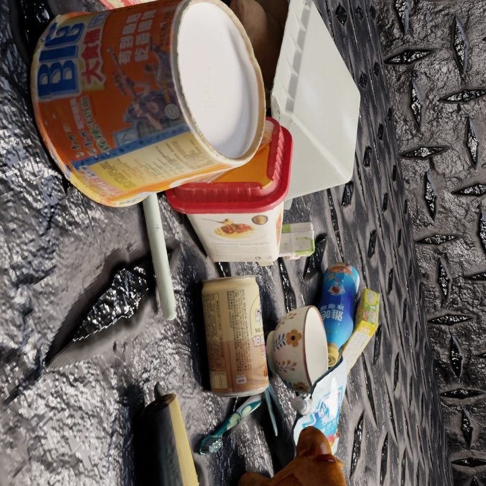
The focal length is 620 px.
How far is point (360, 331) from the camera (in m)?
1.048
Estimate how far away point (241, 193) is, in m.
0.565
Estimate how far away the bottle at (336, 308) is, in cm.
103.2
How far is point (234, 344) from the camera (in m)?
0.593
